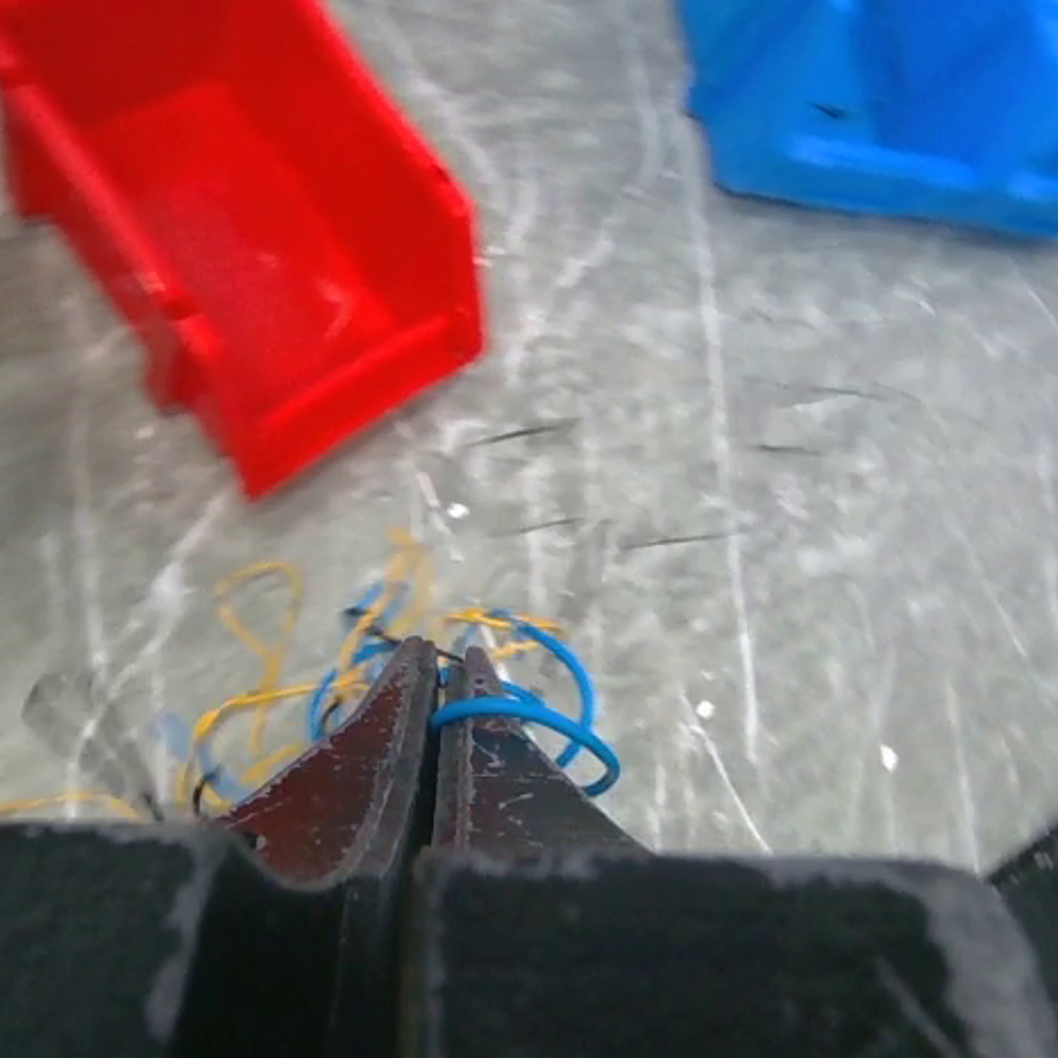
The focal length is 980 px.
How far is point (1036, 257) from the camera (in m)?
0.620
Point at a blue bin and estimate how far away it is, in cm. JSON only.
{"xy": [1011, 114], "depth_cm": 49.9}
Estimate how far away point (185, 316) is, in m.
0.312
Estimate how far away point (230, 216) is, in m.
0.406
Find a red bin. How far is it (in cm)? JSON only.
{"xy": [241, 187], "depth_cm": 41.1}
